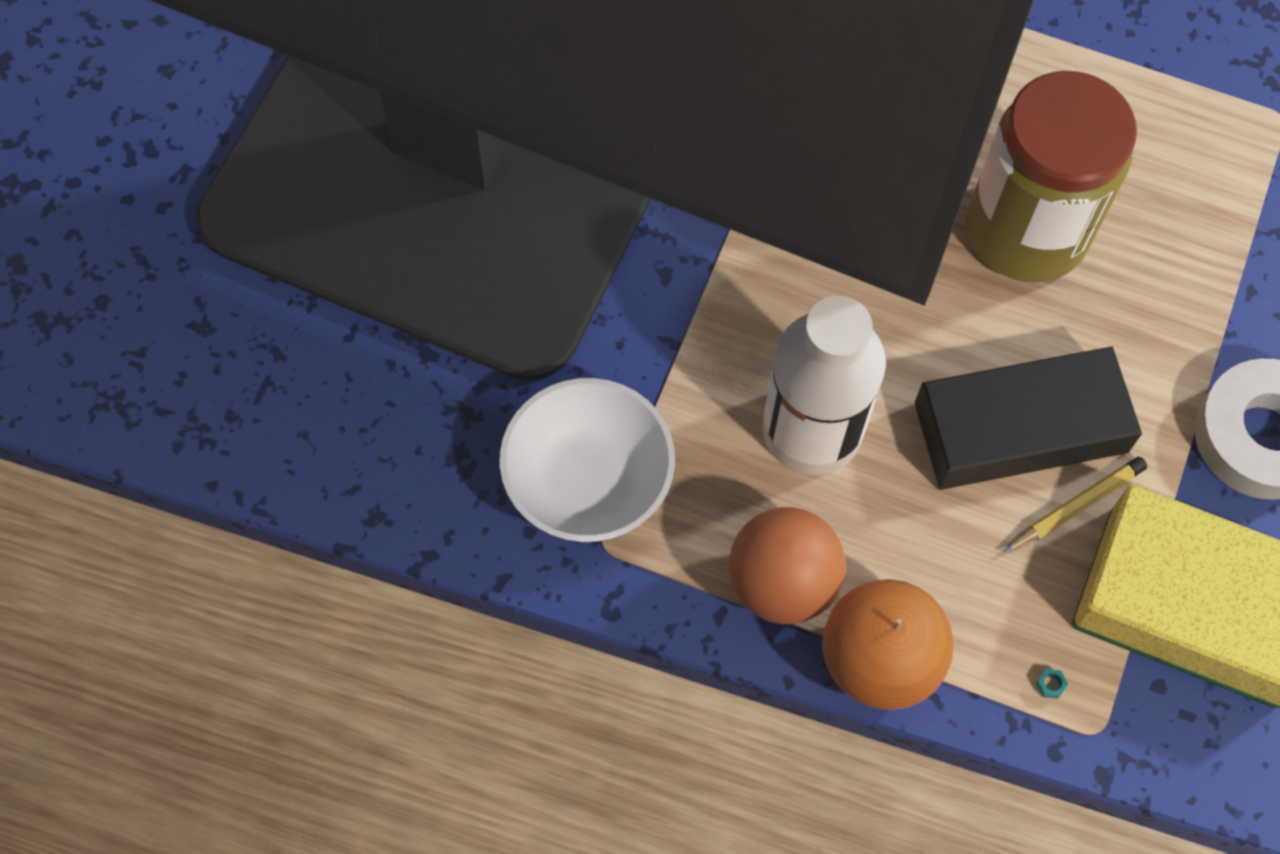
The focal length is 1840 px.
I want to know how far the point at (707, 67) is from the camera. 77.7 centimetres
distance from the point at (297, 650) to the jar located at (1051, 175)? 111.8 centimetres
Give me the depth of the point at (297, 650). 180.8 centimetres
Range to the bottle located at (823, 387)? 85.6 centimetres
